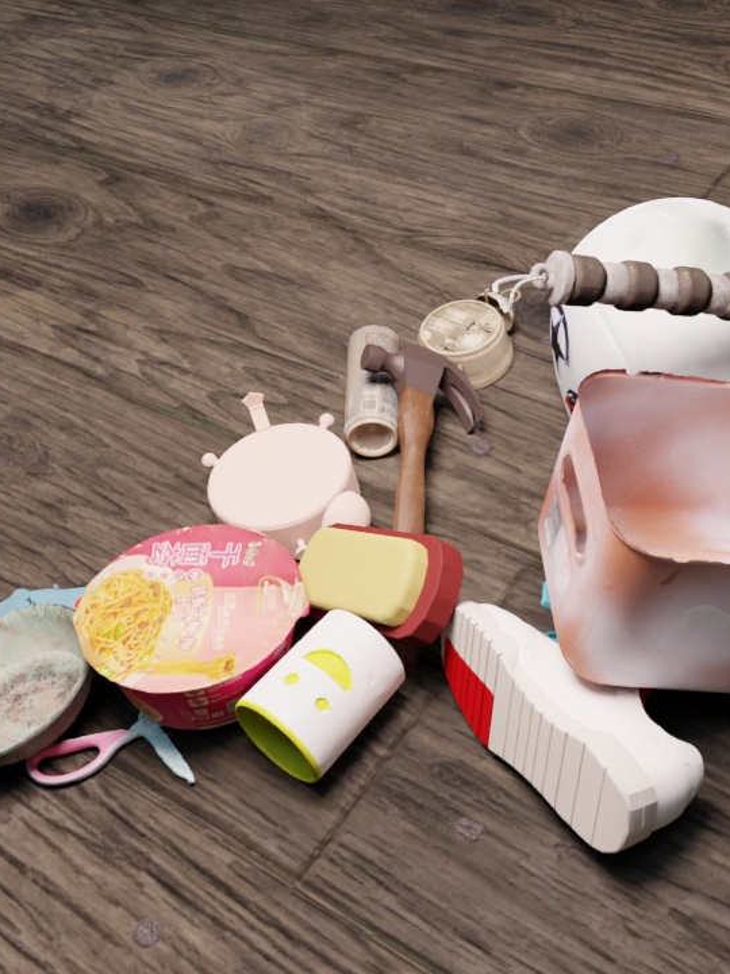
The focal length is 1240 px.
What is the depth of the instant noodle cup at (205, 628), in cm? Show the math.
Edges: (266, 536), (139, 709)
Physical span across the line of sight ≈ 17.2 cm
Span in pixels = sqrt((266 - 139)^2 + (709 - 536)^2) = 215 px
Depth = focal length * physical span / span in pixels = 1240 * 17.2 / 215 = 99.2 cm
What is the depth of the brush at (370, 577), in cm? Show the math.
Edges: (300, 574), (463, 574)
Physical span across the line of sight ≈ 12.9 cm
Span in pixels = 463 - 300 = 163 px
Depth = focal length * physical span / span in pixels = 1240 * 12.9 / 163 = 98.1 cm
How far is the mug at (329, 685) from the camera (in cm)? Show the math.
Edges: (382, 635), (264, 754)
Physical span across the line of sight ≈ 12.7 cm
Span in pixels = sqrt((382 - 264)^2 + (754 - 635)^2) = 168 px
Depth = focal length * physical span / span in pixels = 1240 * 12.7 / 168 = 93.7 cm
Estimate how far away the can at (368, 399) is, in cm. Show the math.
Edges: (373, 324), (369, 458)
Physical span across the line of sight ≈ 12.8 cm
Span in pixels = sqrt((373 - 369)^2 + (458 - 324)^2) = 134 px
Depth = focal length * physical span / span in pixels = 1240 * 12.8 / 134 = 118.4 cm
